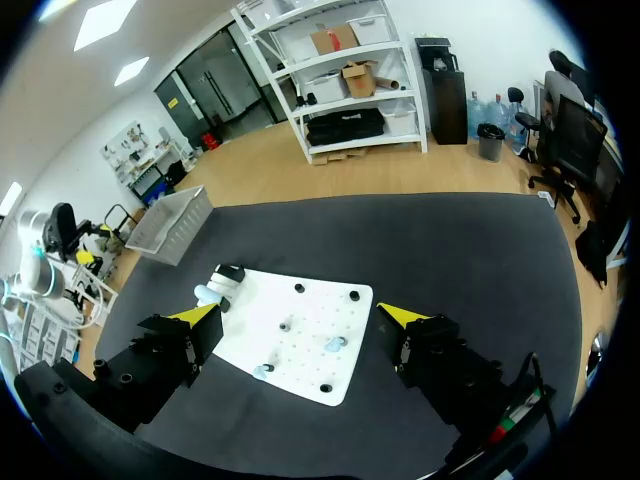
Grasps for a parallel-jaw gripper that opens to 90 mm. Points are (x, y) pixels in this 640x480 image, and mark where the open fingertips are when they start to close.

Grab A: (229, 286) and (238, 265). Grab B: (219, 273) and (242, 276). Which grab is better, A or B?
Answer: A

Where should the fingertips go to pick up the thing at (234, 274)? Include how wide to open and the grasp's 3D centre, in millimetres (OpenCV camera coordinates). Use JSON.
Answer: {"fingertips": [[225, 289], [240, 262]], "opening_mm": 58, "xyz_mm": [-131, 76, 359]}

